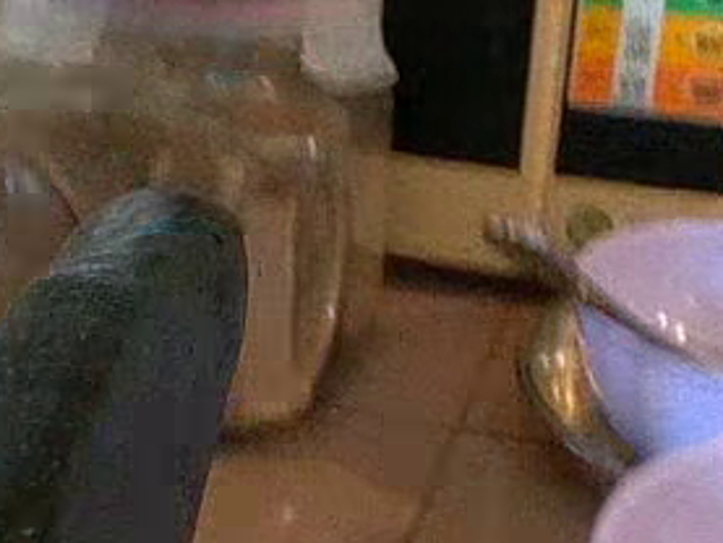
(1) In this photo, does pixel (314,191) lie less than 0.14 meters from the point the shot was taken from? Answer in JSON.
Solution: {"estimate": false}
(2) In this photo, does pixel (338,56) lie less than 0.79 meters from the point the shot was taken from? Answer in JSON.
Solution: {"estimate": true}
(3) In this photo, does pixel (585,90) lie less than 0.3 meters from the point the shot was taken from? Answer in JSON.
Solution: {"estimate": false}
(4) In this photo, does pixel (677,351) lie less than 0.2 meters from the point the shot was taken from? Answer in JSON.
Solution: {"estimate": false}
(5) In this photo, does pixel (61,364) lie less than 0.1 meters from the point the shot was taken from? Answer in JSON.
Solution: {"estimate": true}
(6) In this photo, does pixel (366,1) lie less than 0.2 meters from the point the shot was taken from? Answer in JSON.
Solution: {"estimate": false}
